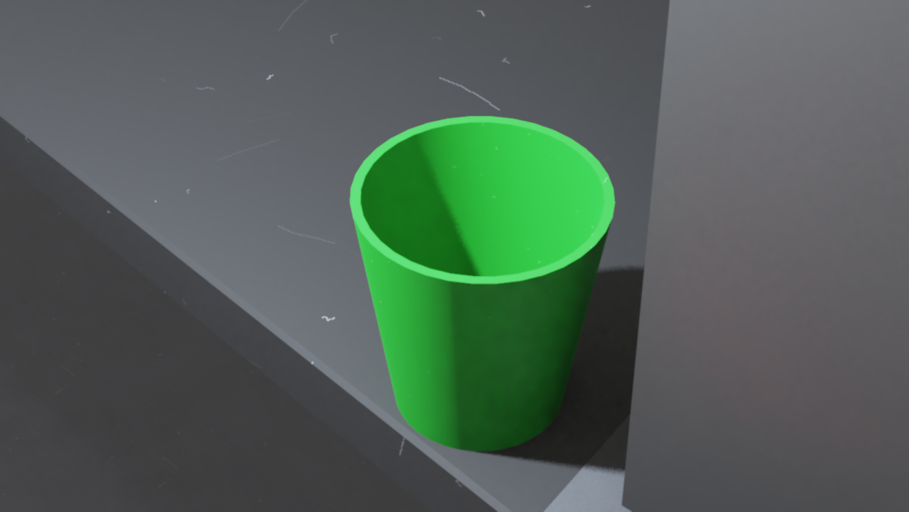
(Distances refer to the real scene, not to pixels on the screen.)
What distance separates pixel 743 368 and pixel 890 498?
0.052m

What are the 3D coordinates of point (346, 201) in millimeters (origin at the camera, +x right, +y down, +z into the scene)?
(-40, -20, 689)

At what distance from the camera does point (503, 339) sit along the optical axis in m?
0.550

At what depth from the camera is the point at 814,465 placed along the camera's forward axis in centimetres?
50.5

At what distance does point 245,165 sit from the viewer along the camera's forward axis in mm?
706

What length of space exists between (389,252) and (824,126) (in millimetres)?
150

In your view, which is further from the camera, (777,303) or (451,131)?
(451,131)

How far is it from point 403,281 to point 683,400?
8.9 centimetres

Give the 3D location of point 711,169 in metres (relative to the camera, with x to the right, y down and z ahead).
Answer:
(0.066, -0.022, 0.474)

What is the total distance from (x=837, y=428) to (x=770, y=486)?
39 millimetres

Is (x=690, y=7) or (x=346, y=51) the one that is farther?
(x=346, y=51)

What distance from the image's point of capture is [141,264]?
695 mm

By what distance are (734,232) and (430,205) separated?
0.477 ft

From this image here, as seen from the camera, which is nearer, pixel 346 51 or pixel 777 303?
pixel 777 303

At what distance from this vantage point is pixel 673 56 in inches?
18.19

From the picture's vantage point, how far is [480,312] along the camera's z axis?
540mm

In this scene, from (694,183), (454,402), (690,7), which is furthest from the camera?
(454,402)

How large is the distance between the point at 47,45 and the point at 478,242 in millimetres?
249

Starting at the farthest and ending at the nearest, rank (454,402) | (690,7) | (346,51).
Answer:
(346,51) > (454,402) > (690,7)

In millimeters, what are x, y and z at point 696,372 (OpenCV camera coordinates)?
(68, 33, 519)

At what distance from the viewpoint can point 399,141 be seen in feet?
1.903

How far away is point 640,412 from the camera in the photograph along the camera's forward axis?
0.545m

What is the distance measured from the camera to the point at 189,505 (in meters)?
1.799
